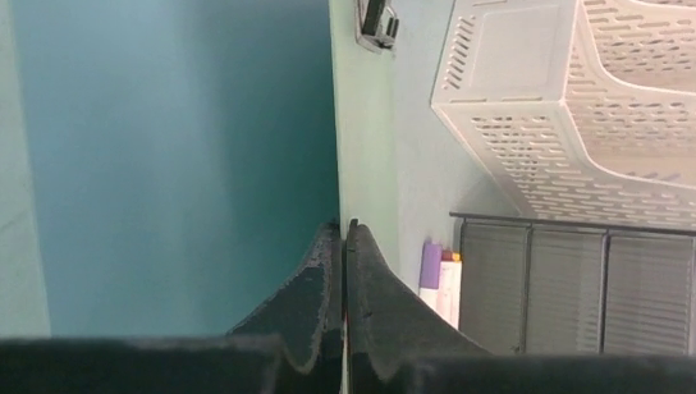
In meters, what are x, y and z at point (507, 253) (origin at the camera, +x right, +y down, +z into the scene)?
(0.115, 0.041, 0.398)

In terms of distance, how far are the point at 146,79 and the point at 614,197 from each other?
0.386 meters

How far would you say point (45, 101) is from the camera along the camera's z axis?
16.9 cm

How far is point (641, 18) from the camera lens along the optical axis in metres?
0.463

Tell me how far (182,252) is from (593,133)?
1.394ft

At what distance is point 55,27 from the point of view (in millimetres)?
170

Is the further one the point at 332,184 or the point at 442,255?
the point at 442,255

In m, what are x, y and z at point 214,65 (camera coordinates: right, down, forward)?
(-0.054, -0.053, 0.222)

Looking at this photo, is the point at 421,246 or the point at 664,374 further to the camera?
the point at 421,246

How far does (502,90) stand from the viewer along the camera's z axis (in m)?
0.355

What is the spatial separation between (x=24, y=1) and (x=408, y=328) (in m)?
0.154

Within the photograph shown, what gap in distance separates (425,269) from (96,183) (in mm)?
248

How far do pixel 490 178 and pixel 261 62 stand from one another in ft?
0.946

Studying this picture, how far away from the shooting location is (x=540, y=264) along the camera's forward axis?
38.4cm

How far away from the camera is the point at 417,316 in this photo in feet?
0.282

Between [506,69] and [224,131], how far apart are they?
21.0 cm

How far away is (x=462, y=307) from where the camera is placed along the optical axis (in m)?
0.419

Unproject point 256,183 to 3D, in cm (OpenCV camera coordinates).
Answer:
(-4.1, -0.6, 24.6)

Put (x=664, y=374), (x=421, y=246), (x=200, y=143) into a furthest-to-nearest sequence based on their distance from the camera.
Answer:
(x=421, y=246) → (x=200, y=143) → (x=664, y=374)

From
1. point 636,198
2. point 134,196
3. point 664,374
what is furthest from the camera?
point 636,198

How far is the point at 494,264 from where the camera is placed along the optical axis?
1.324 feet

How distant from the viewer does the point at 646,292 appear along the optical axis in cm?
34.6

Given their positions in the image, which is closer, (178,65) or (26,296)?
(26,296)
